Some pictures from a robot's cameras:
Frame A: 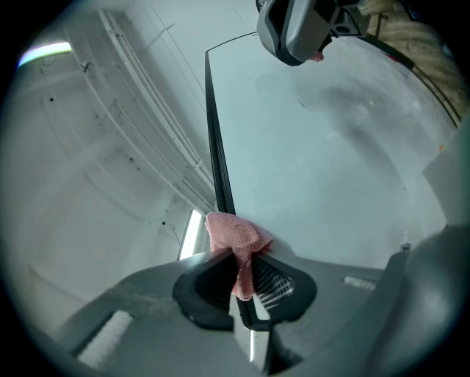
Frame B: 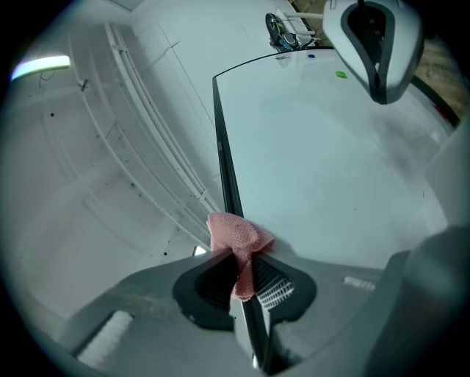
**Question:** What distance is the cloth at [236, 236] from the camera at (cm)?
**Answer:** 9.7 centimetres

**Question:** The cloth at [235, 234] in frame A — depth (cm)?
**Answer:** 9.6 centimetres

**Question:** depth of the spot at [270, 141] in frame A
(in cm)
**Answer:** 13.1 centimetres

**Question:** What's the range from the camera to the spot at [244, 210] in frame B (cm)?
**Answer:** 12.2 centimetres

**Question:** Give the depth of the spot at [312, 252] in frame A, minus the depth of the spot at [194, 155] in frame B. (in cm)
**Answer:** -191.2 centimetres

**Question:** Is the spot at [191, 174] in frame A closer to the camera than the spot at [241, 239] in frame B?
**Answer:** Nope

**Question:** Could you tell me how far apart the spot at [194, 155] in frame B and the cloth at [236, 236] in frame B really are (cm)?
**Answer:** 220.1 centimetres

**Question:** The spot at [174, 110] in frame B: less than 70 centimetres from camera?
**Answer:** Nope

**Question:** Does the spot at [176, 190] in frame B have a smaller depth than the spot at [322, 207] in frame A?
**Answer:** Nope

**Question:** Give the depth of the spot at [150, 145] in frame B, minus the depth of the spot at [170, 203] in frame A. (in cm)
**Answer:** -60.2 centimetres

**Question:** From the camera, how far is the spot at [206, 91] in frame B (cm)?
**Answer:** 130.0 centimetres

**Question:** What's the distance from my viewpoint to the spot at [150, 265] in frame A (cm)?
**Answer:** 135.3 centimetres

